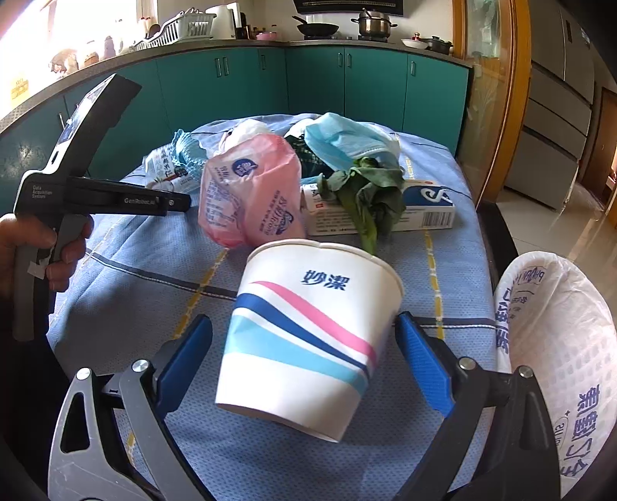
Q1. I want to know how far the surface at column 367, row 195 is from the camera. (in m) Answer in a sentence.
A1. The camera sees the surface at column 367, row 195 at a depth of 0.153 metres.

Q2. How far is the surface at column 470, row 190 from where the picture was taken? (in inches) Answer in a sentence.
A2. The estimated depth of the surface at column 470, row 190 from the camera is 42.9 inches.

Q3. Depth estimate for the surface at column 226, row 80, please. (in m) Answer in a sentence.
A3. The surface at column 226, row 80 is at a depth of 0.886 metres.

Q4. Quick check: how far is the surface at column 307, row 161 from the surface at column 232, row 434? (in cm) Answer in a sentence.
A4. As the crow flies, the surface at column 307, row 161 to the surface at column 232, row 434 is 21.4 centimetres.

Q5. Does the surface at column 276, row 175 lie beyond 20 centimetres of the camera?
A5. no

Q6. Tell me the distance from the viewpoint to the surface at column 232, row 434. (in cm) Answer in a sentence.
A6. From where the picture was taken, the surface at column 232, row 434 is about 8.6 centimetres away.

